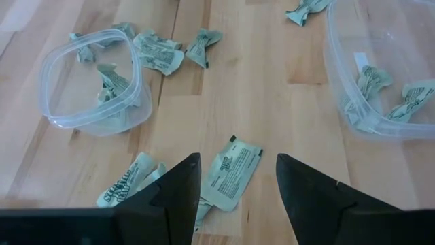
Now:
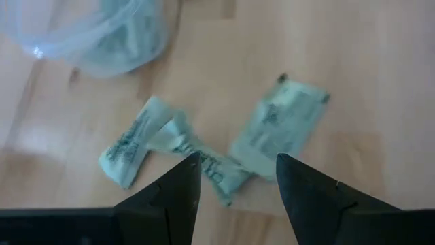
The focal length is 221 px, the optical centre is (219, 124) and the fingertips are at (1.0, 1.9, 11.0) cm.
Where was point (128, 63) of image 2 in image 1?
[123, 126]
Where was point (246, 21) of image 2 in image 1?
[208, 97]
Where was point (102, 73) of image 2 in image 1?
[102, 133]
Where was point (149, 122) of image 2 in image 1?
[139, 171]
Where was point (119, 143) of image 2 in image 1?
[115, 187]
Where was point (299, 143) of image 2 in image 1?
[243, 184]
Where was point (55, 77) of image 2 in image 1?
[58, 135]
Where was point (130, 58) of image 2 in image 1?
[124, 122]
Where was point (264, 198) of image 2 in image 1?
[222, 224]
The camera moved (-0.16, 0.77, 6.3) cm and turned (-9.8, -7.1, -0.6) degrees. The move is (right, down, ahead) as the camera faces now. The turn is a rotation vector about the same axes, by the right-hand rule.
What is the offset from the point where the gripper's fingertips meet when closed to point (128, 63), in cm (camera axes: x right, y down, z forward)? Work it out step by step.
Match in image 1: (123, 126)
Lens distortion: small
Without the rotation = (123, 126) rotated by (9.8, 7.1, 0.6) degrees = (153, 88)
Disparity in x = 153 − 128 = 25 px
Pixels from centre = 153 − 219 = -66 px
Depth = (focal length × move right − pixels from centre × move ahead) / disparity = (221 × (-0.16) − (-66) × 6.3) / 25 = (-35.36 − (-415.8)) / 25 = 380.44 / 25 = 15.2 cm
Right of the camera = (x − centre x) × depth / focal length = (128 − 219) × 15.2 / 221 = -6.3 cm
Down from the camera = (y − centre y) × depth / focal length = (63 − 124) × 15.2 / 221 = -4.2 cm
From the fingertips = (right, down, depth) − fingertips = (-6.3, -4.2, 15.2) − (1.0, 1.9, 11.0) = (-7.3, -6.1, 4.2) cm
If I closed now, would that point be between the fingertips? no
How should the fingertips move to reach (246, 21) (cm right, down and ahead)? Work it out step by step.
Match in image 1: (208, 97)
Lens distortion: small
Without the rotation = (208, 97) rotated by (9.8, 7.1, 0.6) degrees = (236, 57)
Disparity in y = 57 − 21 = 36 px
Pixels from centre = 57 − 124 = -67 px
Depth = (focal length × move down − pixels from centre × move ahead) / disparity = (221 × 0.77 − (-67) × 6.3) / 36 = (170.17 − (-422.1)) / 36 = 592.27 / 36 = 16.5 cm
Right of the camera = (x − centre x) × depth / focal length = (246 − 219) × 16.5 / 221 = 2.0 cm
Down from the camera = (y − centre y) × depth / focal length = (21 − 124) × 16.5 / 221 = -7.7 cm
From the fingertips = (right, down, depth) − fingertips = (2.0, -7.7, 16.5) − (1.0, 1.9, 11.0) = (1.0, -9.6, 5.5) cm
If I closed now, would that point be between the fingertips? no
